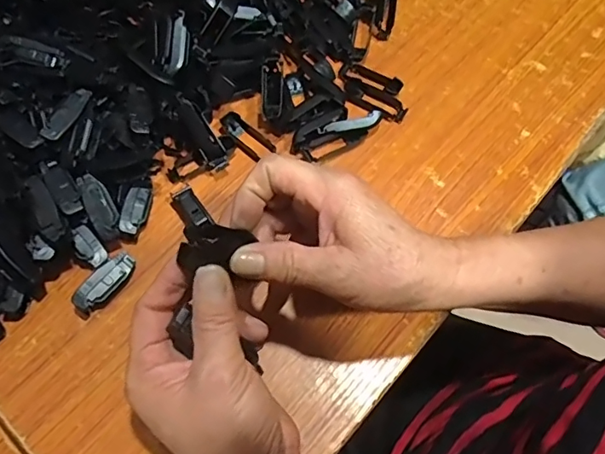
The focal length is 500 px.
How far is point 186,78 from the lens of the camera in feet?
1.337

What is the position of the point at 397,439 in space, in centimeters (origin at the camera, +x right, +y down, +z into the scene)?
(8.3, 18.5, 43.8)

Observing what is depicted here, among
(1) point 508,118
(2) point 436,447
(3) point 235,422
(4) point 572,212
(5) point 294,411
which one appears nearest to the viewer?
(3) point 235,422

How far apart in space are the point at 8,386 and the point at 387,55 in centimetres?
39.5

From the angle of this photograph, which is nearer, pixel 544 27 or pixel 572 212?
pixel 544 27

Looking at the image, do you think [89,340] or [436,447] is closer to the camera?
[89,340]

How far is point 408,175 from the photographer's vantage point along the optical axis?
403 millimetres

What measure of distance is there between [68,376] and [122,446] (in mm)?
60

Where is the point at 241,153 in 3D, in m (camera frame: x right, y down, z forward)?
(-0.050, -0.060, 0.410)

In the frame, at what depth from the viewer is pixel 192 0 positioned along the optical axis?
440 mm

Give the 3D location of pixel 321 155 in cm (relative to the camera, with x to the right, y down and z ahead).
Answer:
(1.5, -5.7, 40.6)

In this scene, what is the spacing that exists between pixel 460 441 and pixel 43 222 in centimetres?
32.8

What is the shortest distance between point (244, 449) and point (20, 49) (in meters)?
0.331

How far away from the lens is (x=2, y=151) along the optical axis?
0.349m

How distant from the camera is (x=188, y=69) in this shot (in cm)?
41.0

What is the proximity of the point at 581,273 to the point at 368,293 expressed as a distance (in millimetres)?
130

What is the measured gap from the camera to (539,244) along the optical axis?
296 millimetres

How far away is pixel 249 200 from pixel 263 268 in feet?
0.131

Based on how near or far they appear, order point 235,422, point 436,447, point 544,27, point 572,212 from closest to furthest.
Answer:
1. point 235,422
2. point 436,447
3. point 544,27
4. point 572,212

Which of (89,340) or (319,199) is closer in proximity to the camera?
(319,199)

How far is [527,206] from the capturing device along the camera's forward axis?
39.1 centimetres

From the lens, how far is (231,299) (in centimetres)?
26.6

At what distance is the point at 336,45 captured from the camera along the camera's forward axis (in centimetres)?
44.1
